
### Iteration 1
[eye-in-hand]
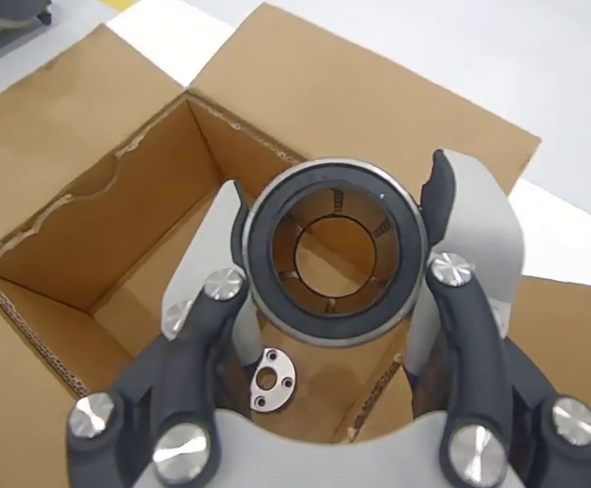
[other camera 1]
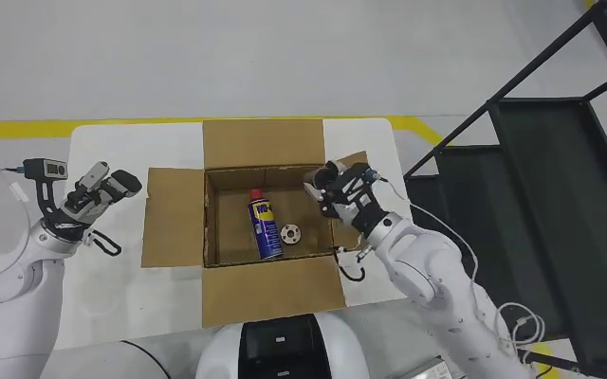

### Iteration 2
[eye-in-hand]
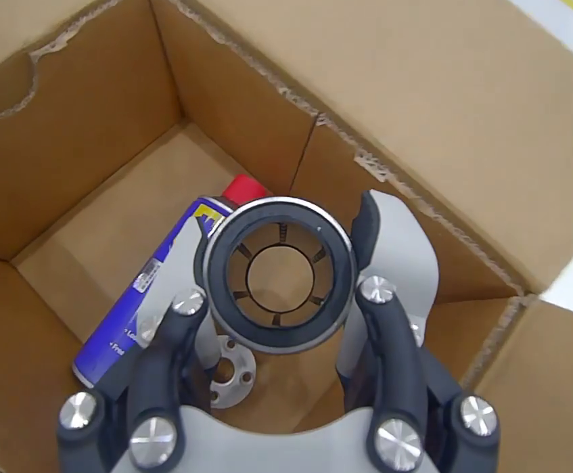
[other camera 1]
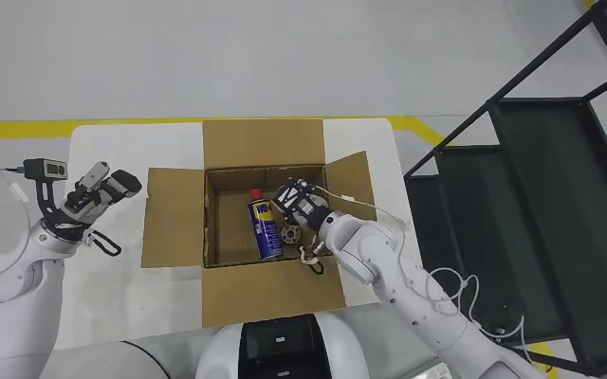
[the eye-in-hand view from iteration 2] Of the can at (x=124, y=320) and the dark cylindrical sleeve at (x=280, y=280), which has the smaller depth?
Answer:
the can
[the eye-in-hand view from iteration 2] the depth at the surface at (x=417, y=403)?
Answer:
6.7cm
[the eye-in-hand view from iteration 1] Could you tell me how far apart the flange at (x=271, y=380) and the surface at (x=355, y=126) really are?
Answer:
26.4cm
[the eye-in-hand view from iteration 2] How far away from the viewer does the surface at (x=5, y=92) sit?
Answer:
17.9cm
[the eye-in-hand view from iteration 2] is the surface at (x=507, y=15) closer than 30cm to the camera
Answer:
yes
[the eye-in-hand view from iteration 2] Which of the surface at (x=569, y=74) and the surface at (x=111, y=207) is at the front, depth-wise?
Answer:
the surface at (x=569, y=74)
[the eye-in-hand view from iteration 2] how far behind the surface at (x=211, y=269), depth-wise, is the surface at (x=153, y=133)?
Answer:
20.4cm
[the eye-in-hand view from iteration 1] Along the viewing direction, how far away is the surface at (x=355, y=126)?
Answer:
31.9cm
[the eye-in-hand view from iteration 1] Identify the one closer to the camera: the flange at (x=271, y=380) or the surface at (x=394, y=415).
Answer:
the surface at (x=394, y=415)
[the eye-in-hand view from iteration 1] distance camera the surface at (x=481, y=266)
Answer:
8.9cm
